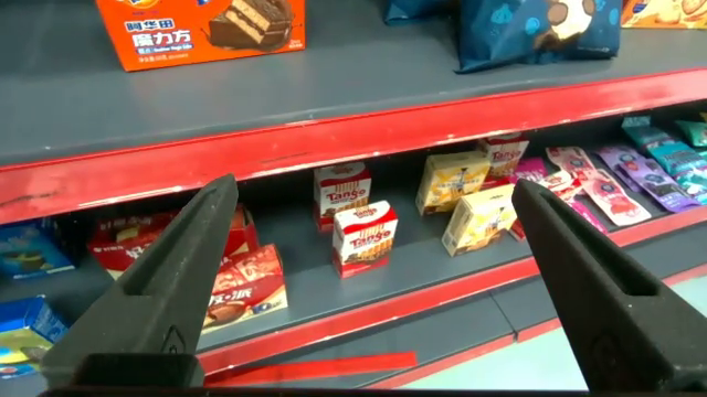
pixel column 582, row 137 depth value	36.5 inches.
pixel column 590, row 100 depth value	14.6 inches.
pixel column 636, row 103 depth value	15.3 inches.
